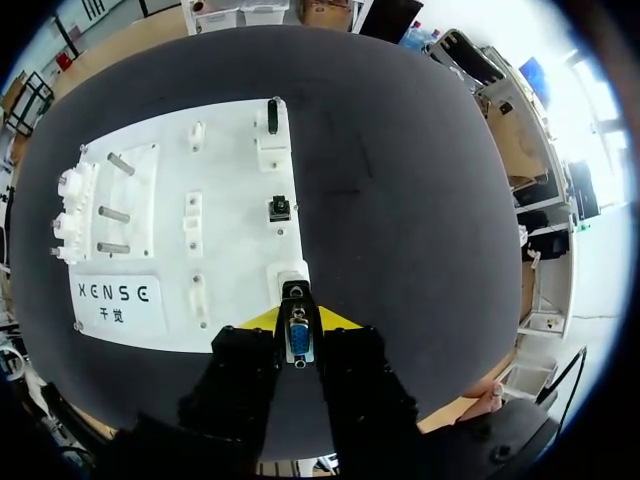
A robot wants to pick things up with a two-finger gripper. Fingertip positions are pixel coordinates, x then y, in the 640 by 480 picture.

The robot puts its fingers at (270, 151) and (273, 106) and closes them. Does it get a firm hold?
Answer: Yes

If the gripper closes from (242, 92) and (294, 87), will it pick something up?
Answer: No

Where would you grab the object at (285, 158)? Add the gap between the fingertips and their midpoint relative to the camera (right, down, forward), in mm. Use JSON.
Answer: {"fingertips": [[249, 112], [297, 142]], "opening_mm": 56, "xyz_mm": [-32, -95, 168]}

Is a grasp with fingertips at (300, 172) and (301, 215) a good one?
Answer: No

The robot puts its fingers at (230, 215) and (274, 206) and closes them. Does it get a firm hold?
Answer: No

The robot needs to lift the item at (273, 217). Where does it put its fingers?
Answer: [[255, 218], [299, 208]]

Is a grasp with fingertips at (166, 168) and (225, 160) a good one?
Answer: No

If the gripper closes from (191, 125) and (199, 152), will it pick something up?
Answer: Yes

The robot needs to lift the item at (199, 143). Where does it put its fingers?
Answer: [[182, 137], [213, 136]]

